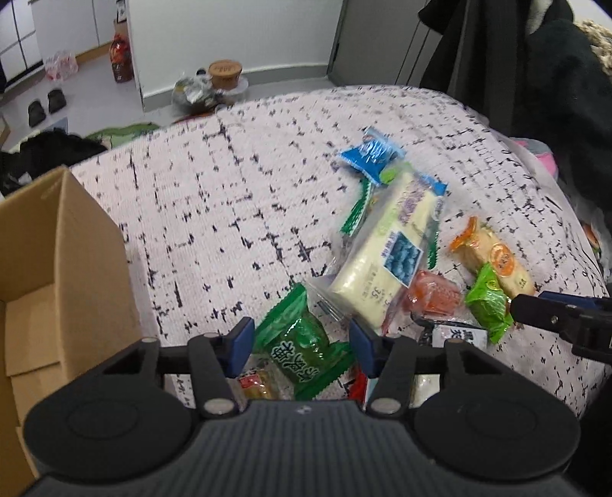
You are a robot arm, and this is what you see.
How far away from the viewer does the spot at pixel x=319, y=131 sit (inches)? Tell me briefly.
11.4 in or so.
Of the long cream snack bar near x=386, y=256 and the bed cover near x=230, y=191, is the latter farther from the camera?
yep
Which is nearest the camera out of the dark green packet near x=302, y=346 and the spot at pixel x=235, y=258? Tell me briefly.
The dark green packet near x=302, y=346 sits closer.
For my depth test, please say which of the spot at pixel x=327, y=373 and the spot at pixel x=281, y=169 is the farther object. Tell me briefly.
That's the spot at pixel x=281, y=169.
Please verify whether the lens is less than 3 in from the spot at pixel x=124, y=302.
nope
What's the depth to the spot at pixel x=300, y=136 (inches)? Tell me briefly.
Roughly 11.1 in.
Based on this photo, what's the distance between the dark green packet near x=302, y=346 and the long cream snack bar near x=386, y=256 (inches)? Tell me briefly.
approx 2.9 in
